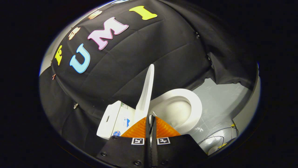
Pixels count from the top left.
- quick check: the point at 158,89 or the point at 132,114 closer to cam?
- the point at 132,114
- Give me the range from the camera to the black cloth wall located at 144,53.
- about 61.3 cm
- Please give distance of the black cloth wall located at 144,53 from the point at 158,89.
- about 43.1 cm
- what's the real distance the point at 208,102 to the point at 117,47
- about 102.0 cm
